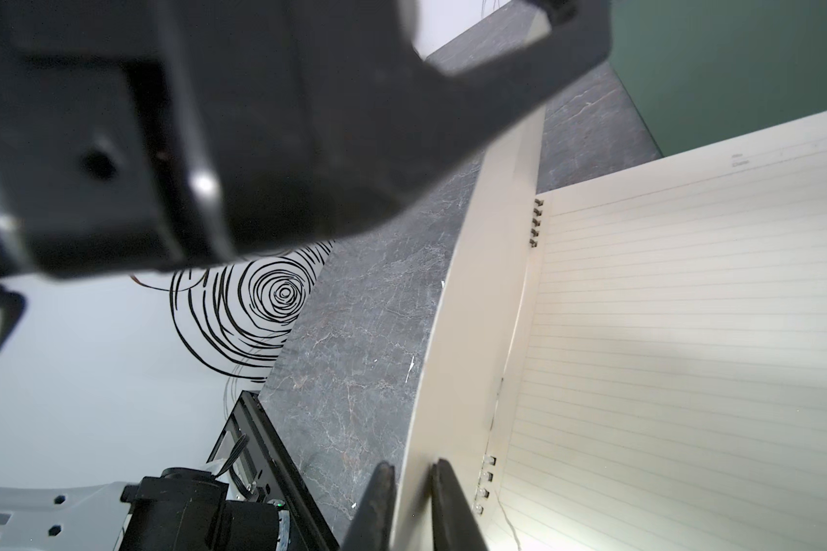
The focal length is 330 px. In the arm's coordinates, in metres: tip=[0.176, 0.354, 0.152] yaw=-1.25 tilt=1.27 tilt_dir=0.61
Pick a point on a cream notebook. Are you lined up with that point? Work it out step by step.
Cream notebook: pixel (686, 448)
Where the gripper would land if lowered straight down: (593, 526)
Gap right in the picture ≈ 0.054 m
Gap up in the picture ≈ 0.027 m
Picture right, in the arm's axes = (cos(yaw), sin(yaw)) = (cos(-1.25), sin(-1.25)) = (0.315, -0.949)
Picture up, in the arm's axes = (-sin(yaw), cos(yaw)) = (0.949, 0.315)
Move = gap right × picture right + gap up × picture up = 0.054 × (0.315, -0.949) + 0.027 × (0.949, 0.315) = (0.043, -0.043) m
Target = tip + move = (0.176, 0.354) + (0.043, -0.043) = (0.219, 0.311) m
Length of the move = √(0.043² + (-0.043)²) = 0.061 m
Lined up (within 0.02 m)? 0.061 ≥ 0.02, so no
